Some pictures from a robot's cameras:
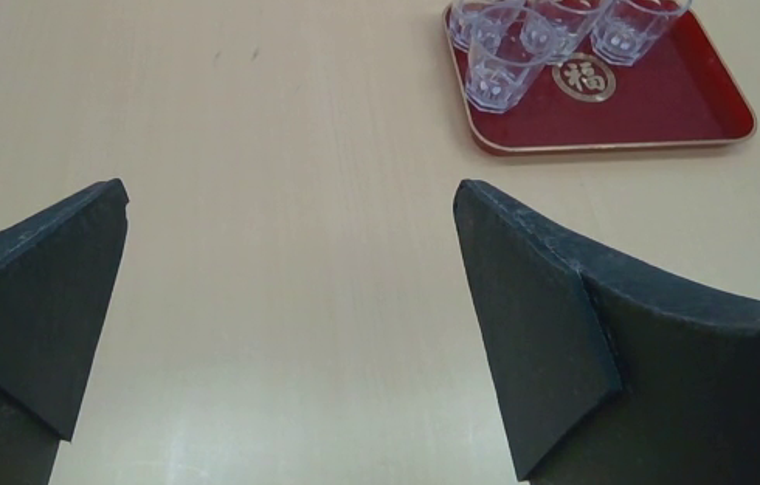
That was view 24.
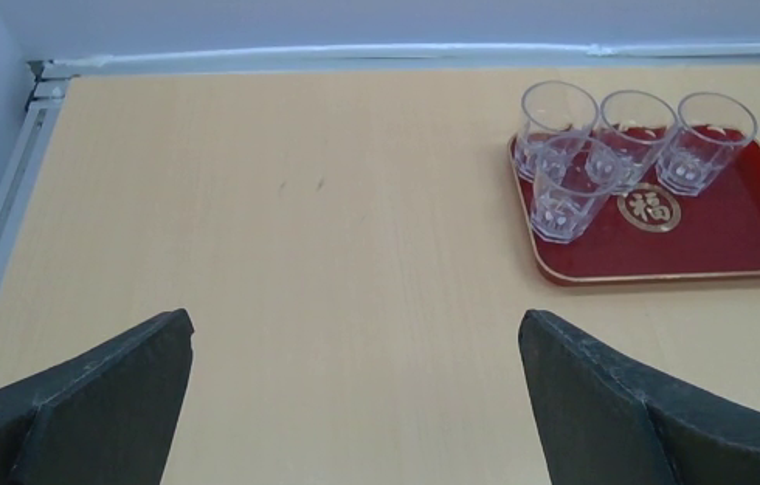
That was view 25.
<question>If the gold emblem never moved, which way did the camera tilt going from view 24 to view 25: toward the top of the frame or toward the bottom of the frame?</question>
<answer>toward the top of the frame</answer>
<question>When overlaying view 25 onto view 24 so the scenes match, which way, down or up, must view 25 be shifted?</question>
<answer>up</answer>
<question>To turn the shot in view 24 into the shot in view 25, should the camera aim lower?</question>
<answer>no</answer>
